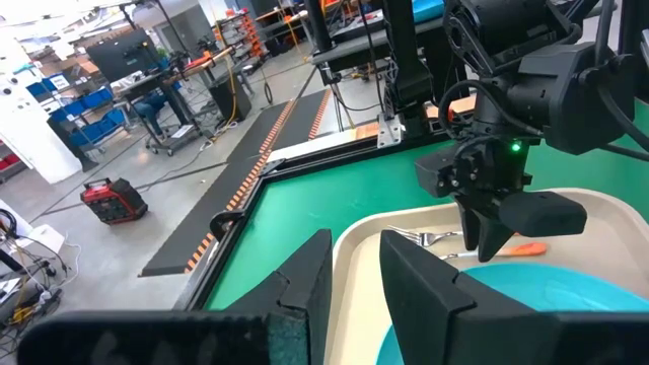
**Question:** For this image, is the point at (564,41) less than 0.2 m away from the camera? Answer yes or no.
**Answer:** no

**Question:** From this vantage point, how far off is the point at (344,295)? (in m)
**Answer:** ~0.474 m

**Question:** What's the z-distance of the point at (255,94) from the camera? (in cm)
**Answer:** ~606.4 cm

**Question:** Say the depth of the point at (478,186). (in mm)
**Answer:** ~324 mm

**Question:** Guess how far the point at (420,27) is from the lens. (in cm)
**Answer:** ~112.9 cm

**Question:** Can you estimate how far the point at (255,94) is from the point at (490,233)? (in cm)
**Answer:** ~616.5 cm

